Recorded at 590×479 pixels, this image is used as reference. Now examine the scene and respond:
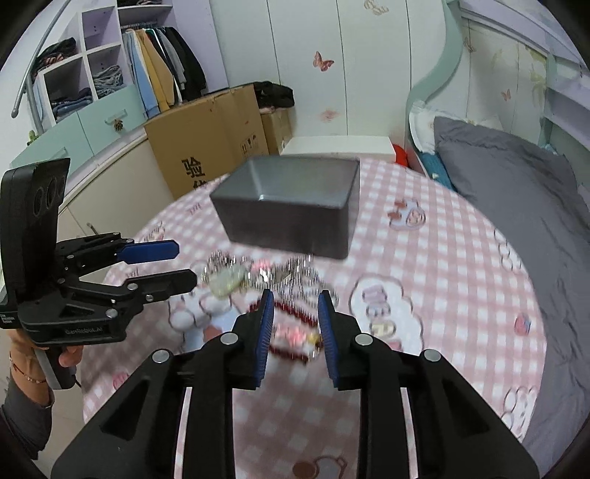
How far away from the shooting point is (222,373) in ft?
0.198

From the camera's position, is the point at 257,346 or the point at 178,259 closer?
the point at 257,346

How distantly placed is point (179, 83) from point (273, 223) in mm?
1276

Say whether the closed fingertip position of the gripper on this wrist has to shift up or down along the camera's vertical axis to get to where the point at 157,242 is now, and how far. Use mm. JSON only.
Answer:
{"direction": "up", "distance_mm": 35}

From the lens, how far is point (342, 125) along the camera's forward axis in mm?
1274

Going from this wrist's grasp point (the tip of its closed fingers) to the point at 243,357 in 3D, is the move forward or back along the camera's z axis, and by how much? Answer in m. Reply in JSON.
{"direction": "back", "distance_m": 0.057}

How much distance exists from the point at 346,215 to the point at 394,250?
7.4 centimetres

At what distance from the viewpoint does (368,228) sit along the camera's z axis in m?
0.247

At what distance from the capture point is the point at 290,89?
108.1cm

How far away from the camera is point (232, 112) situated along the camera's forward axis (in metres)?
0.746

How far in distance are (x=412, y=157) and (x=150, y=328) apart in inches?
51.18

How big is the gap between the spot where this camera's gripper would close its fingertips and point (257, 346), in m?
0.054

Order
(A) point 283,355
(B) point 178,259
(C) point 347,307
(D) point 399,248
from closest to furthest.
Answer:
1. (A) point 283,355
2. (C) point 347,307
3. (D) point 399,248
4. (B) point 178,259

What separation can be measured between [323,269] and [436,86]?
4.509 feet

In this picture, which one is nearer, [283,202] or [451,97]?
[283,202]

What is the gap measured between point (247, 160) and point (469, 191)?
0.737m

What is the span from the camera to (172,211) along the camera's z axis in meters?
0.343

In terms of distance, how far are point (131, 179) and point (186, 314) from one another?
0.915 metres

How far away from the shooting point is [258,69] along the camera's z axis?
1096 mm

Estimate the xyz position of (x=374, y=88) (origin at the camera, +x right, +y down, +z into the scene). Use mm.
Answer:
(461, -879, 1047)

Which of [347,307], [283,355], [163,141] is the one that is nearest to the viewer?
[283,355]

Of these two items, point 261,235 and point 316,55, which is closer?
point 261,235

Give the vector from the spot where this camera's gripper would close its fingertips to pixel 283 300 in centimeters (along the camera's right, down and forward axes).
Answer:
(-1.1, 1.7, 7.0)

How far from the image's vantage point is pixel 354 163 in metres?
0.234

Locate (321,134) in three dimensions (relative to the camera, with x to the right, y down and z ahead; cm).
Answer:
(17.3, -67.9, 134.7)

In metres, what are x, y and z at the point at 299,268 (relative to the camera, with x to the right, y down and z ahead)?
(0.005, 0.028, 0.220)

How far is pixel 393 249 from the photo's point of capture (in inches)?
8.69
